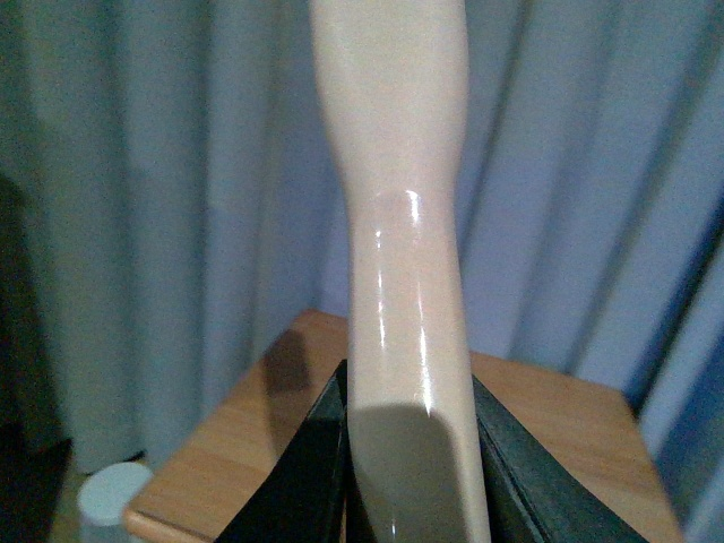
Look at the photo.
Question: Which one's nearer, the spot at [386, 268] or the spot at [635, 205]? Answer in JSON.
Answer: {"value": "spot at [386, 268]"}

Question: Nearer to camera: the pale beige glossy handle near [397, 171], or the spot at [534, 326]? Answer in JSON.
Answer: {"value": "pale beige glossy handle near [397, 171]"}

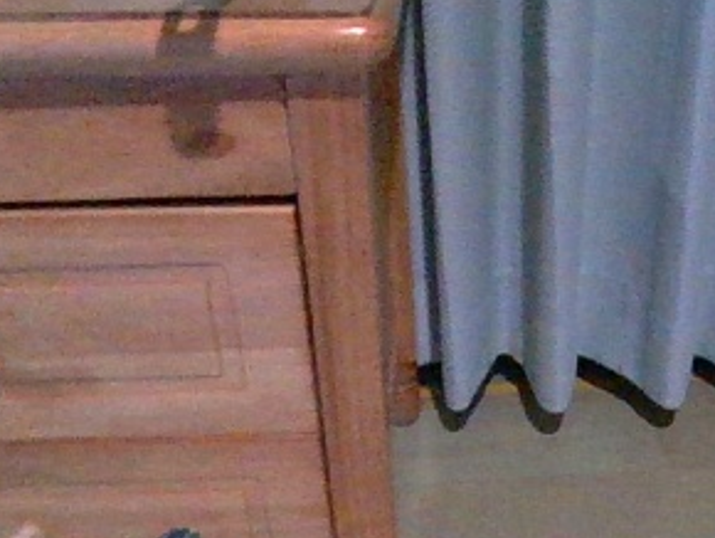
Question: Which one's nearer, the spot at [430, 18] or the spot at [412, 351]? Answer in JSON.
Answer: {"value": "spot at [430, 18]"}

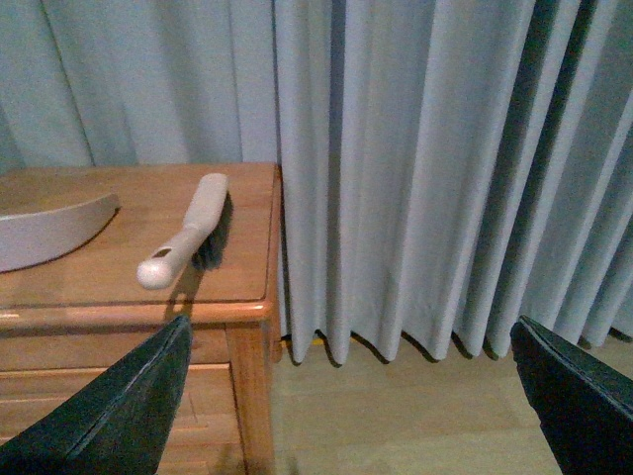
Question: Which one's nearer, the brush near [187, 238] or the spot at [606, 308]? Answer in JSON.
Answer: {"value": "brush near [187, 238]"}

